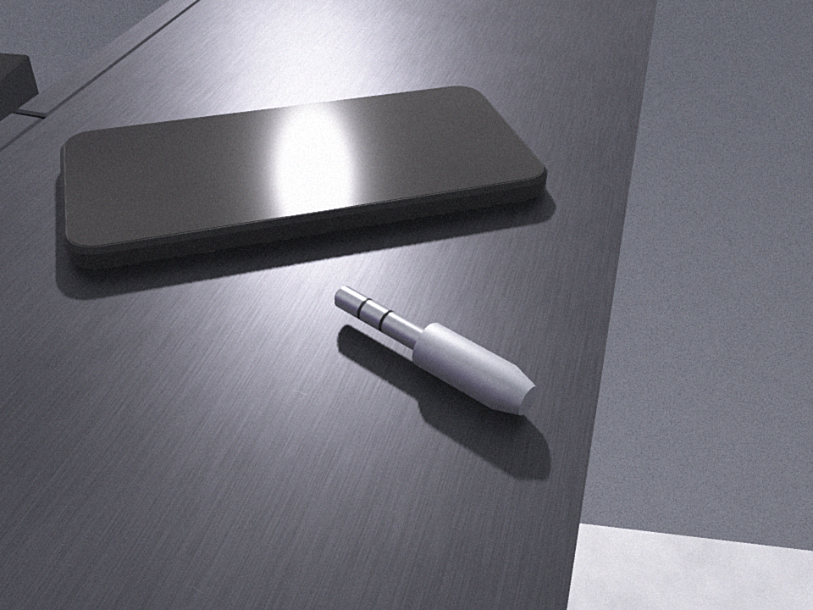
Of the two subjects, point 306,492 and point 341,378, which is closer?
point 306,492

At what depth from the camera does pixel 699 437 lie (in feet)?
6.689

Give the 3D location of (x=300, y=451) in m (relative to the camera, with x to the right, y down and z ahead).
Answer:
(-0.024, 0.034, 0.195)

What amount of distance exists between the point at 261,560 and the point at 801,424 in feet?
7.111

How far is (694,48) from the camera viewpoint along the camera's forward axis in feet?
12.609

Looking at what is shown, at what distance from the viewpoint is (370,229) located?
264 mm

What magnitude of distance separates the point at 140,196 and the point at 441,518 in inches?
5.64

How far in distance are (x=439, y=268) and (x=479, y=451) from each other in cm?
7.0

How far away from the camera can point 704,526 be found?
1.841 m

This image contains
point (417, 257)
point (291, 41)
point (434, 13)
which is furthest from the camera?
point (434, 13)

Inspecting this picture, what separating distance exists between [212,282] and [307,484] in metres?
0.079

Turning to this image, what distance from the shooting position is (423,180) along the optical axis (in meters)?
0.271

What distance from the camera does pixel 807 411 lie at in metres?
2.114

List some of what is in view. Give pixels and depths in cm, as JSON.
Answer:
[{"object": "plug", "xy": [447, 355], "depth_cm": 20.5}]

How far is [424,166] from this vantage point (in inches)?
10.94

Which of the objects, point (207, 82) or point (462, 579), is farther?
point (207, 82)

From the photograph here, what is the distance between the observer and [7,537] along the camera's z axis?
175 mm

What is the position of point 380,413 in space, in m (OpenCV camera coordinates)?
(-0.006, 0.026, 0.204)
